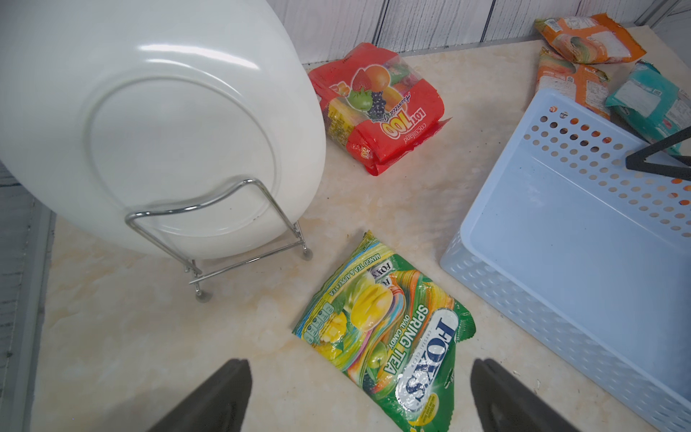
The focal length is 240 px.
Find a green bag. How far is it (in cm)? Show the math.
Position in the image: (389, 328)
Edges: (359, 387), (441, 289)
Size in the image = √((441 − 359)² + (387 − 289)²) = 128 px
True size ≈ 12.4 cm
Distance = focal length × true size ÷ size in the image = 240 × 12.4 ÷ 128 = 23.2 cm
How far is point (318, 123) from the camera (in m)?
0.192
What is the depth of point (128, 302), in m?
0.244
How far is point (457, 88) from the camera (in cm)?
40.1
